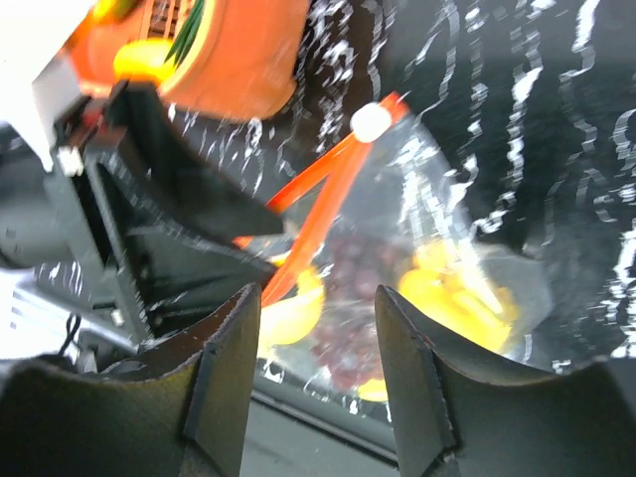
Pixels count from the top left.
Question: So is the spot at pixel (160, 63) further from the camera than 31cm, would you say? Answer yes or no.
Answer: yes

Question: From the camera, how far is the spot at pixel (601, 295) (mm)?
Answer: 326mm

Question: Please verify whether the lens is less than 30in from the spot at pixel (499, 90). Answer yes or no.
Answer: yes

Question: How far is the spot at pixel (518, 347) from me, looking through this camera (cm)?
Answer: 36cm

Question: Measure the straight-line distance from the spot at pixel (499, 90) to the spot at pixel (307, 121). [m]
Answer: 0.20m

